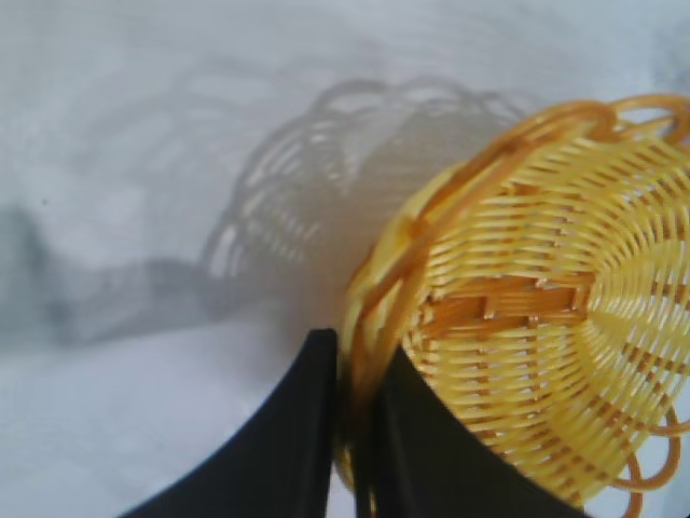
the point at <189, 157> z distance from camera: 13.3 cm
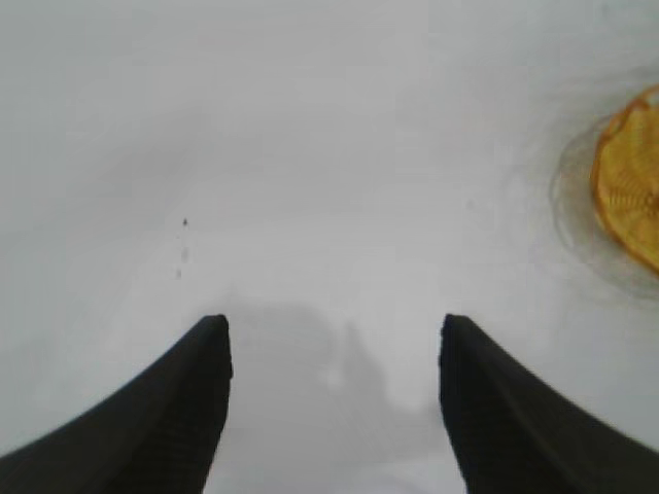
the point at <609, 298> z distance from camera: 30.0 cm
